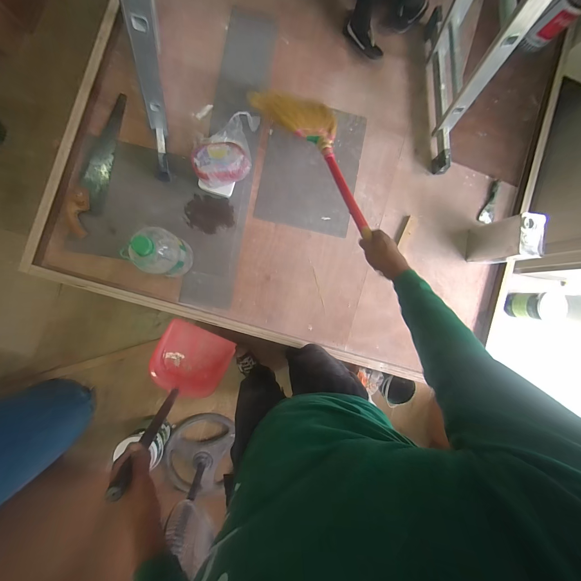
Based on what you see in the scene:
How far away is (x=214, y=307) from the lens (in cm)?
102.8

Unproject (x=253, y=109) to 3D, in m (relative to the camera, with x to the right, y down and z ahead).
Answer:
(-0.135, -0.653, 0.926)

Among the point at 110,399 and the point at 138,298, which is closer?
the point at 138,298

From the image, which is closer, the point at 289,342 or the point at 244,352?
the point at 289,342

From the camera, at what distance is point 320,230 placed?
1091 mm

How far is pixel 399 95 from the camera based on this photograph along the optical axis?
112.0cm

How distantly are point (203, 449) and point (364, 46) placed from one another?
6.717 feet

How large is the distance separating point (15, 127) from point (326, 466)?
6.678ft

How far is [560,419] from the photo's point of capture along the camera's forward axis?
245 mm

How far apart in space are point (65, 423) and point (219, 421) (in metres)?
0.674

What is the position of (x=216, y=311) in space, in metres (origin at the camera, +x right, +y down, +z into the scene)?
(-0.296, 0.082, 1.027)

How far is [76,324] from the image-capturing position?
1284 millimetres

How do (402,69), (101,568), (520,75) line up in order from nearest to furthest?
(101,568), (402,69), (520,75)

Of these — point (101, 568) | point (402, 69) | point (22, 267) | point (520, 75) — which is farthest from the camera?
point (520, 75)

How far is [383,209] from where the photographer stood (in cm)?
112.6

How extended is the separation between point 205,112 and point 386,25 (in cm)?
92.1

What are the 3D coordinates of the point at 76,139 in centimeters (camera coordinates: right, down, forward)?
(-80.1, -56.5, 95.7)

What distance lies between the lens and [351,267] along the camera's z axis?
3.617ft

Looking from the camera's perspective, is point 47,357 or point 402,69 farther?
point 47,357

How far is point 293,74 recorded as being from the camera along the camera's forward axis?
1.148 metres

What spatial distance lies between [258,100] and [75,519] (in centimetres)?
169.7

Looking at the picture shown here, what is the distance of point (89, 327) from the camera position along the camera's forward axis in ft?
4.251

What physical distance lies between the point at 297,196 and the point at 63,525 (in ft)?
4.968
